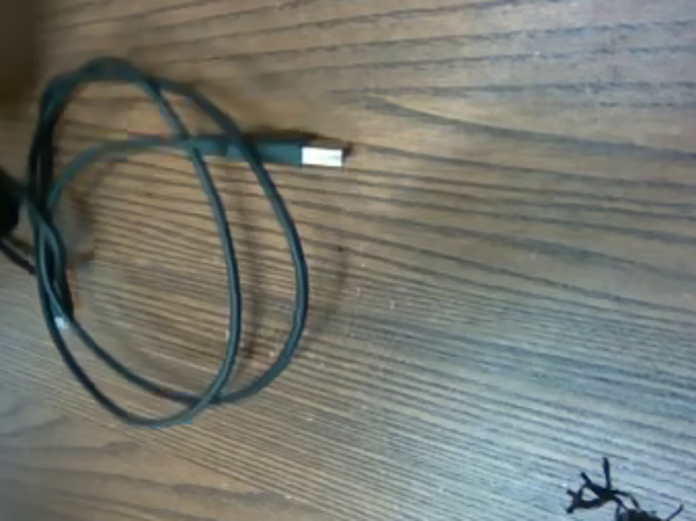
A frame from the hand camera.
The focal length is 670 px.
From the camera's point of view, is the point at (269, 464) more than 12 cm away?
yes
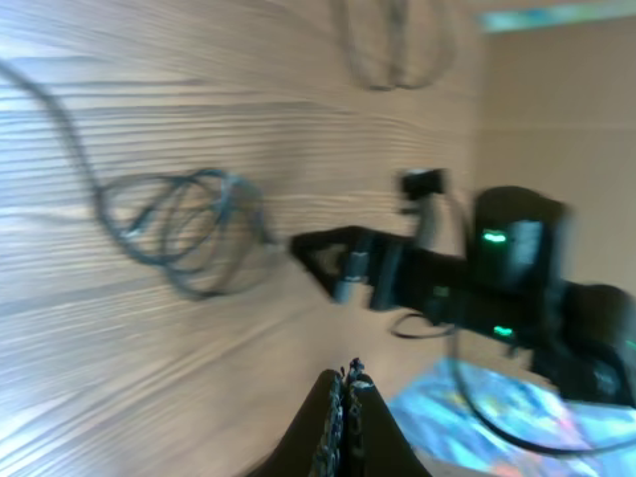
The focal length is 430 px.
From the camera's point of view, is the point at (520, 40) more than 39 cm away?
yes
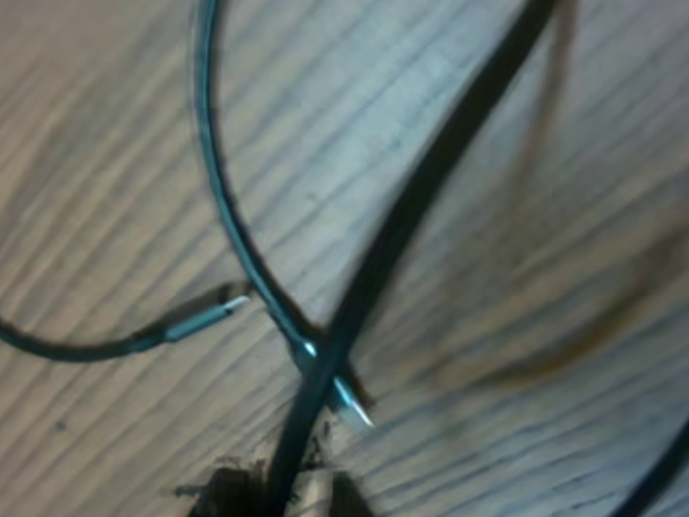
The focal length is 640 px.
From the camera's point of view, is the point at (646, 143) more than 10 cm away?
yes
